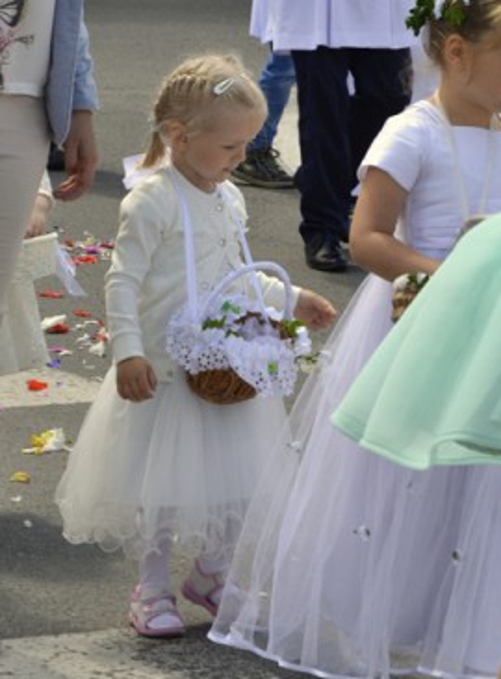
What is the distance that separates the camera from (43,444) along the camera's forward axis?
23.9 feet

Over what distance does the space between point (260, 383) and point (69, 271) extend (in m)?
1.43

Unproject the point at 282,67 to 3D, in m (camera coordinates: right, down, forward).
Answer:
(0.14, -1.21, 11.66)

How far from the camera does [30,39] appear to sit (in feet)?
18.1

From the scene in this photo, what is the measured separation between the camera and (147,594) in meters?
5.77

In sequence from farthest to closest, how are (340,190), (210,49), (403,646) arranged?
1. (210,49)
2. (340,190)
3. (403,646)

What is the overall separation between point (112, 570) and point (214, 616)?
445 millimetres

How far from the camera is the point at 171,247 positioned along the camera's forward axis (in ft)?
19.2

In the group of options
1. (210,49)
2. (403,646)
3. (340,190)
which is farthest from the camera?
(210,49)

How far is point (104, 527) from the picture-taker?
19.0ft

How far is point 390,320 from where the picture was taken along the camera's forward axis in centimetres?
552

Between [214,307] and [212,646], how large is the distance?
2.42ft

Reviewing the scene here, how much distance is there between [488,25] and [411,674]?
53.5 inches

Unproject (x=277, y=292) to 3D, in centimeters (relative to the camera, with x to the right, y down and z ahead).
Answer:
(6, -11, 601)

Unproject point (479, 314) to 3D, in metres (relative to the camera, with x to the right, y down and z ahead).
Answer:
(0.37, -0.04, 4.28)

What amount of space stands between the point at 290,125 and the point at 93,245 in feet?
10.3

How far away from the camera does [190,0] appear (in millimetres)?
17360

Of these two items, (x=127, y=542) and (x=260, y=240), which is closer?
(x=127, y=542)

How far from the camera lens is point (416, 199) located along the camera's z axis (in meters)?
5.52

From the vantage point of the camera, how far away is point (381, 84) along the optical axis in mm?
10330

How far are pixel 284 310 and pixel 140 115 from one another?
6.69 m

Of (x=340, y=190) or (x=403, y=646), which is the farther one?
(x=340, y=190)

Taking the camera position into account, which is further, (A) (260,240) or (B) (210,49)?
(B) (210,49)
